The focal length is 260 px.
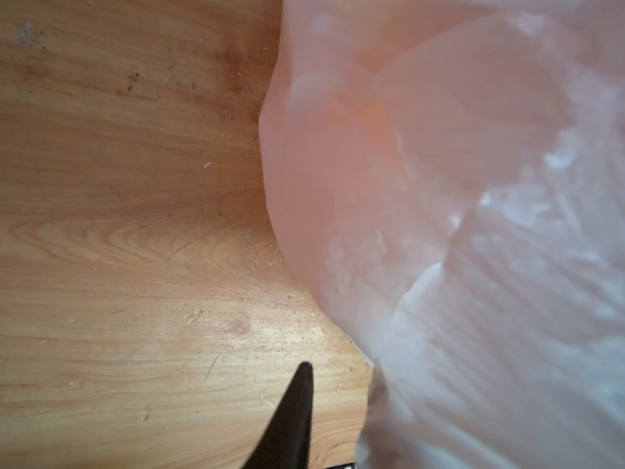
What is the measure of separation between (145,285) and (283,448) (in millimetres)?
159

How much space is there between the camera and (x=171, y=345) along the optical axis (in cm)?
19.2

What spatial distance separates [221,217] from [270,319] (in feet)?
0.263

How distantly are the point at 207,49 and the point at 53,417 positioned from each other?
0.233 metres

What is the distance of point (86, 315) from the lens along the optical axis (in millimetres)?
179

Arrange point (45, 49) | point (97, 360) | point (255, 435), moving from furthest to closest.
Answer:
point (255, 435) > point (97, 360) > point (45, 49)

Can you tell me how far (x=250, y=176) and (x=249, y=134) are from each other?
0.027 meters

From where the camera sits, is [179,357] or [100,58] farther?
[179,357]

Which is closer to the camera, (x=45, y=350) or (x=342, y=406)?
(x=45, y=350)

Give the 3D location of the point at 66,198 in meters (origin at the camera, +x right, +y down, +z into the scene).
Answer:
(-0.142, -0.020, 0.169)

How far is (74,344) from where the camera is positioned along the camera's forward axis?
0.179 metres

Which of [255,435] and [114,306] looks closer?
[114,306]

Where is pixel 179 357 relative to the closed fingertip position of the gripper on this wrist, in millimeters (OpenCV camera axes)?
(-99, 30, 99)

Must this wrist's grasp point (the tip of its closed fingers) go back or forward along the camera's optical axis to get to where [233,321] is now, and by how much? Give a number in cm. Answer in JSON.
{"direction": "forward", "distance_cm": 10.5}

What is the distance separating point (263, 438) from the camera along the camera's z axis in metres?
0.066

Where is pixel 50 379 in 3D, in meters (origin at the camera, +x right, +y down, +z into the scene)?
(-0.155, 0.081, 0.178)

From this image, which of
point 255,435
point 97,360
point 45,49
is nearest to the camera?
point 45,49

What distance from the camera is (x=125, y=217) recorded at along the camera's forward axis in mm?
177

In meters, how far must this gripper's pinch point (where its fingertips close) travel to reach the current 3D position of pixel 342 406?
0.164

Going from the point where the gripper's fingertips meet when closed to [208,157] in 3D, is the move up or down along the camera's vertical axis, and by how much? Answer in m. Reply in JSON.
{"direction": "up", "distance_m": 0.096}

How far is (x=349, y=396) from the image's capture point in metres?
0.230

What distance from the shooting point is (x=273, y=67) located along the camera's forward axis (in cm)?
18.7

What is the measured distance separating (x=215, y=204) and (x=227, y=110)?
0.196 ft

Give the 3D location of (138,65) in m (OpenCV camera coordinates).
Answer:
(-0.105, -0.096, 0.170)

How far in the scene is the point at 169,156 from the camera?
0.179 m

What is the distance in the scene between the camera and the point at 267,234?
199mm

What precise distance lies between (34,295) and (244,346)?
0.123 meters
